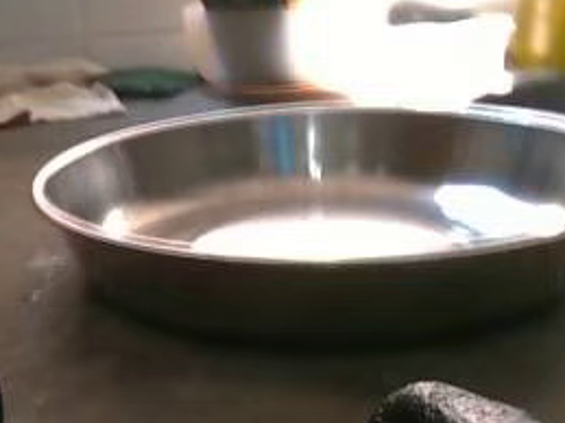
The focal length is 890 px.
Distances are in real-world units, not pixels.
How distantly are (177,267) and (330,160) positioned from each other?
0.156 metres

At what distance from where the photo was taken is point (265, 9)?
579mm

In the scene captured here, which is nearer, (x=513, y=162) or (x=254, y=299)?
(x=254, y=299)

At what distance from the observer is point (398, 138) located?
36.4 centimetres

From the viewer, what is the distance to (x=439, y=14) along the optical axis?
694mm

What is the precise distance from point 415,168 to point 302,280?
0.150m

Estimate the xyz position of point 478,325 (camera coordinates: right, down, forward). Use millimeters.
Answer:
(53, 32, 253)

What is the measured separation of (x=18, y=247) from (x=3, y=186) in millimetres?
94

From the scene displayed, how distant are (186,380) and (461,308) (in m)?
0.074

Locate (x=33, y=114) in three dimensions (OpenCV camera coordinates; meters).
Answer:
(-0.164, -0.065, 0.584)

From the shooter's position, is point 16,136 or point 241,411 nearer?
point 241,411

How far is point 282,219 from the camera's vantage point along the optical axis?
34.0 cm

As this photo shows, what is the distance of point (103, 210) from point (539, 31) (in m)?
0.418

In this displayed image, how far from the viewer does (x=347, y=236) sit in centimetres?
32.0

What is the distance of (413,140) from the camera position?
361 mm

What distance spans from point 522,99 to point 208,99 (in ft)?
0.667

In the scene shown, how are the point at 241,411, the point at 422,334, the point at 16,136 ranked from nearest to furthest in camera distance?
the point at 241,411 → the point at 422,334 → the point at 16,136

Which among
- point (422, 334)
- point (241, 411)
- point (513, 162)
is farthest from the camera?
point (513, 162)

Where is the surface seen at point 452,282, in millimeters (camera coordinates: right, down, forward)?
(41, 18, 228)

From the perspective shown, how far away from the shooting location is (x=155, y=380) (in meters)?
0.225

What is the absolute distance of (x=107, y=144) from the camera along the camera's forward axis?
13.23 inches

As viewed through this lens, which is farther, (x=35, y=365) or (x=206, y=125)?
(x=206, y=125)

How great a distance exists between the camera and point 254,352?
0.788ft
